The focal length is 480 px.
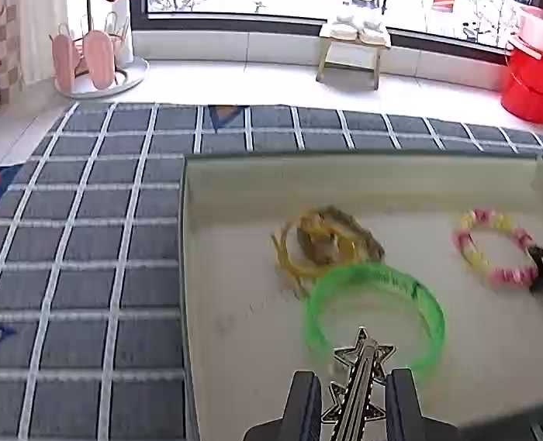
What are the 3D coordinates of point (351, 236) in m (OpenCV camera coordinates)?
(0.049, 0.009, 0.291)

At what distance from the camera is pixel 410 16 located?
1.897 metres

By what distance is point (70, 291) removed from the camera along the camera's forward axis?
264mm

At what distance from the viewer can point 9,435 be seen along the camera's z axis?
19.1cm

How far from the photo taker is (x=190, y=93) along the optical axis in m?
1.715

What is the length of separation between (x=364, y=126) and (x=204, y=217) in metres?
0.190

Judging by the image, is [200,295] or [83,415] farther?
[200,295]

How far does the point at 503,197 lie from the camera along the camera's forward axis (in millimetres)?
351

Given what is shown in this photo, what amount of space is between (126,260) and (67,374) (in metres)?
0.084

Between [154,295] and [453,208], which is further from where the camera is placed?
[453,208]

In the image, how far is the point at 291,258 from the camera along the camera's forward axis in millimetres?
286

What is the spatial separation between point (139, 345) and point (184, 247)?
0.188 ft

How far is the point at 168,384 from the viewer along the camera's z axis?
221 mm

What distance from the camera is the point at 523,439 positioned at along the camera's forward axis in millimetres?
197

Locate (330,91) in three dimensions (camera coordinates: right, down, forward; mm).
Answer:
(217, -497, 1788)

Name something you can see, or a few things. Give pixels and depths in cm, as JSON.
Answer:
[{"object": "star hair clip", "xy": [350, 430], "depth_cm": 11.4}]

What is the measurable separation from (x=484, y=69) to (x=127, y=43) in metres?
1.534

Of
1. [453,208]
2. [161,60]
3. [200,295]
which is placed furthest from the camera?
[161,60]
